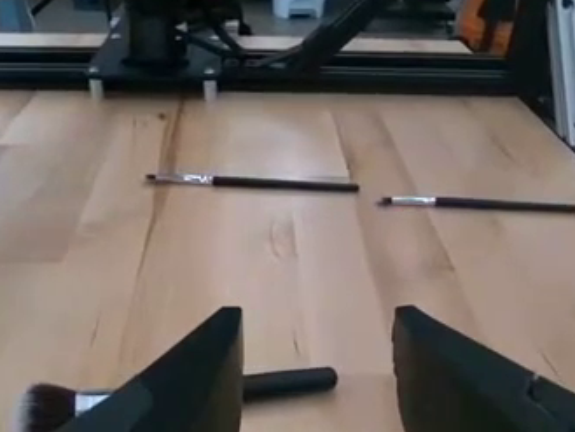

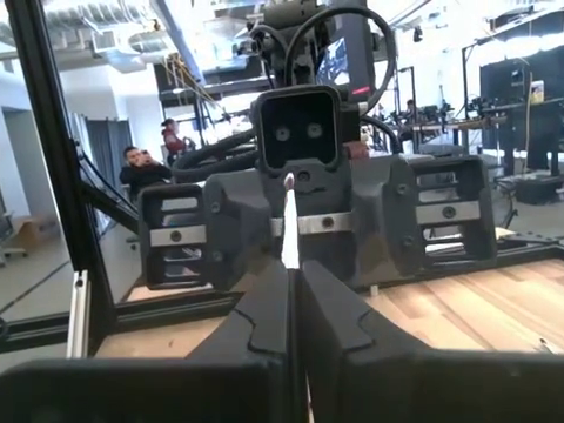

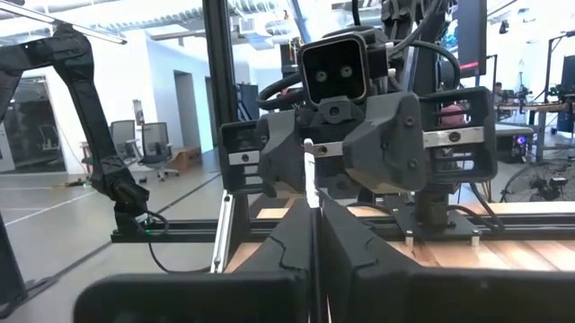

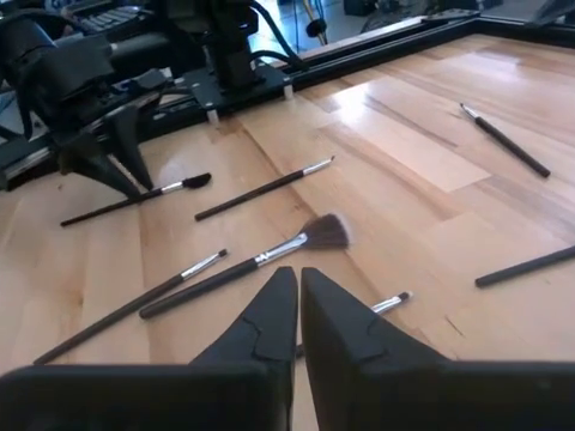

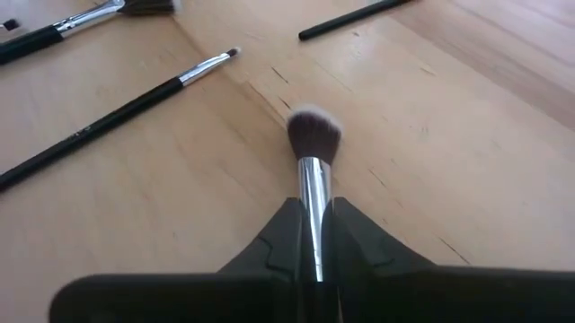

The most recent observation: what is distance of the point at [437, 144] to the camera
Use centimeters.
I'd estimate 12.2 cm.
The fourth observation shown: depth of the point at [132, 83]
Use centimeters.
38.1 cm or so.
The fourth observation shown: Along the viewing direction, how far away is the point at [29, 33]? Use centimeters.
Maybe 31.4 cm.
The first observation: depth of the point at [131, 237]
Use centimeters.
The camera is 35.1 cm from the point at [131, 237].
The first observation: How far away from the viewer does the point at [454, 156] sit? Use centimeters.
Roughly 46.5 cm.
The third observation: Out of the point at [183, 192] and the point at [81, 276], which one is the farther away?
It would be the point at [183, 192].
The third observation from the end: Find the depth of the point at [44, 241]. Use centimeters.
That's 252.0 cm.
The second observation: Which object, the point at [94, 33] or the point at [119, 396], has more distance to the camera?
The point at [94, 33].
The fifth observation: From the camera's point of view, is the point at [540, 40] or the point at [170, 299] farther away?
The more distant is the point at [540, 40].
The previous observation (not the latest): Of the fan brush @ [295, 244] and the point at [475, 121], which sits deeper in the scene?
The point at [475, 121] is further away.
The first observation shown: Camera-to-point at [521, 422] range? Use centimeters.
6.3 cm or so.
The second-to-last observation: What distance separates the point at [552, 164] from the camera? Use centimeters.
Maybe 30.0 cm.
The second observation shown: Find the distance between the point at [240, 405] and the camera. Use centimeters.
It's 3.5 cm away.
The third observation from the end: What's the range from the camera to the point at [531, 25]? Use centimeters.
Close to 397.6 cm.
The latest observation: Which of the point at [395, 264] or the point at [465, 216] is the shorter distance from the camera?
Pretty sure it's the point at [395, 264].
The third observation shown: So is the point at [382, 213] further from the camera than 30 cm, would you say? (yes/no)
Yes
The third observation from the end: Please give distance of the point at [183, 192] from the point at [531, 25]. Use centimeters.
Estimated: 517.1 cm.
